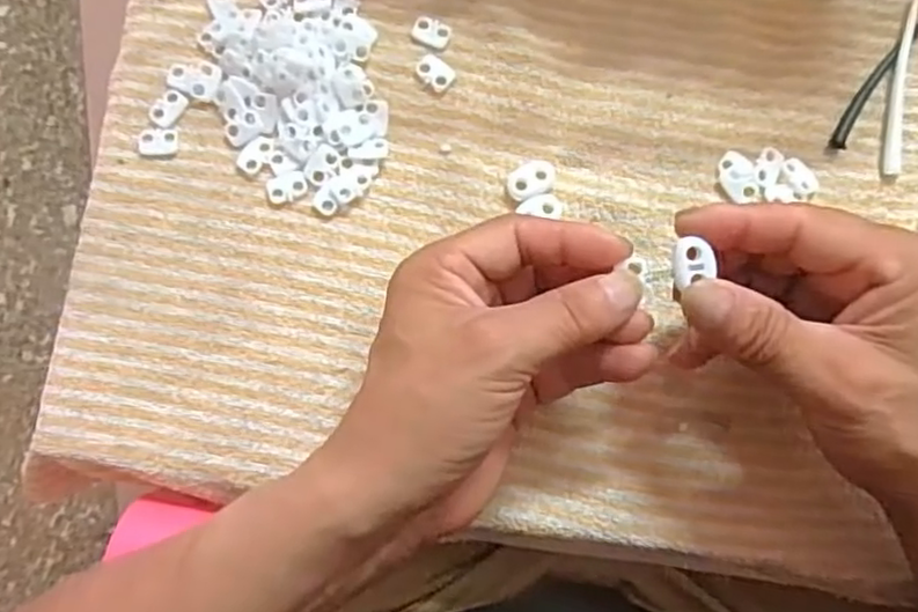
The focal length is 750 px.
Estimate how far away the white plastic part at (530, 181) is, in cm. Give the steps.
Endpoints: (505, 189), (555, 170)
Real span ≈ 2.5 cm
Span in the image = √((555 - 505)² + (189 - 170)²) = 53 px
Distance = focal length · real span / span in the image = 750 · 2.5 / 53 = 35.4 cm
